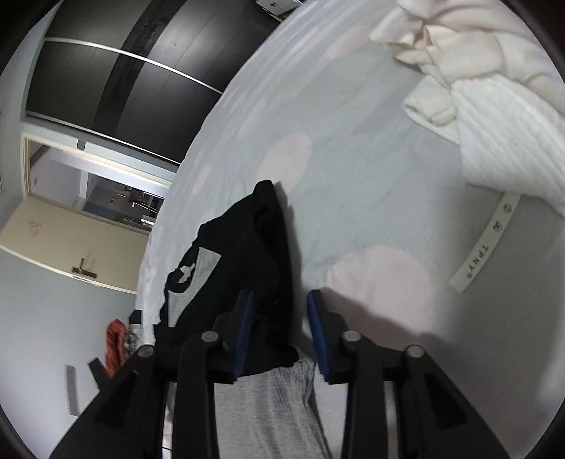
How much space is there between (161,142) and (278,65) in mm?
1556

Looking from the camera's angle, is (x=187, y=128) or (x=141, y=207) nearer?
(x=187, y=128)

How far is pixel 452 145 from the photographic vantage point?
8.2 centimetres

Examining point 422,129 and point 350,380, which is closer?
point 350,380

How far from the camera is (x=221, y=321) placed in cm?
9.2

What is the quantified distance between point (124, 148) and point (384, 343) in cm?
199.7

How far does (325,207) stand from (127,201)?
4.61 meters

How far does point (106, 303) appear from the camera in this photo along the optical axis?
4.365ft

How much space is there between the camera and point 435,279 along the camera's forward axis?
80mm

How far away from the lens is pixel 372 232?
0.11 metres

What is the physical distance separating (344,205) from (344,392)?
11.3cm

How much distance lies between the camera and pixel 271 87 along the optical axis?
278mm

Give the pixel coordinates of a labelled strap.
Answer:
(484, 244)

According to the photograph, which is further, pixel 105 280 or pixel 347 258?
pixel 105 280

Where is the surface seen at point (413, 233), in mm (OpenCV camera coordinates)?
(67, -3, 94)

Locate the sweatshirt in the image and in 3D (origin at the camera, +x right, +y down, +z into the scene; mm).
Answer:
(254, 247), at (-20, 7, 172)

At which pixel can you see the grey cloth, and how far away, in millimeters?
(272,406), 124 millimeters

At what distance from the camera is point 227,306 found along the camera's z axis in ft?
0.63

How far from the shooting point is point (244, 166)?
0.26 metres

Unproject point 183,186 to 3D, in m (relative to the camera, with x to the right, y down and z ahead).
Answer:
(-0.260, -0.142, 0.532)
